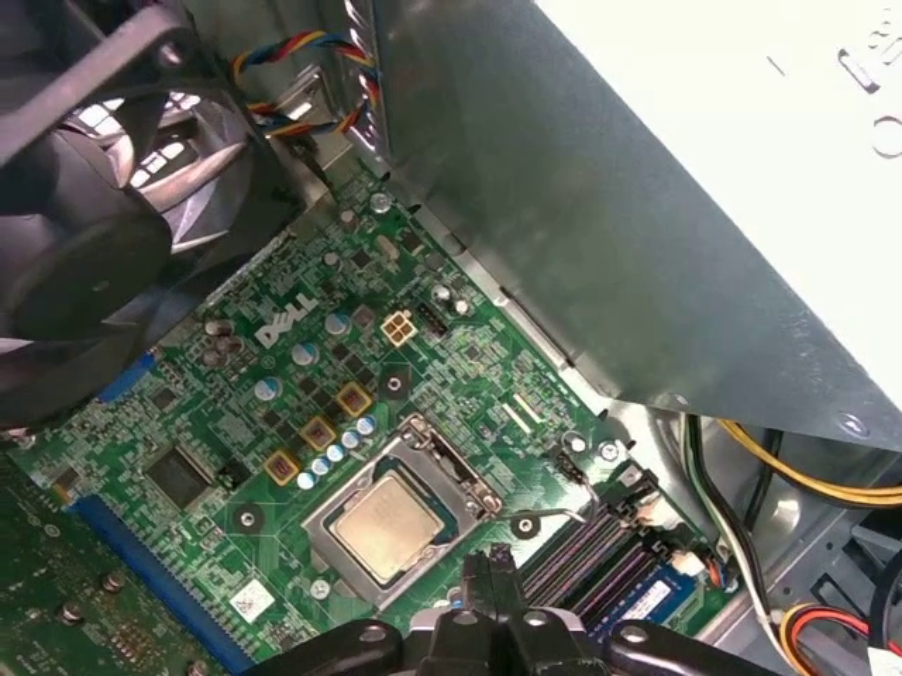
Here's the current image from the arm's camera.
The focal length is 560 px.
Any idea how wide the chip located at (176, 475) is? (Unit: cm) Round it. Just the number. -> 2
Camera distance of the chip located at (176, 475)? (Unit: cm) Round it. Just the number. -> 21
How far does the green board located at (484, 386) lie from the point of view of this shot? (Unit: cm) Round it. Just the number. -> 22
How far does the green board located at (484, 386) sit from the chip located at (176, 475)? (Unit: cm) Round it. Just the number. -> 12
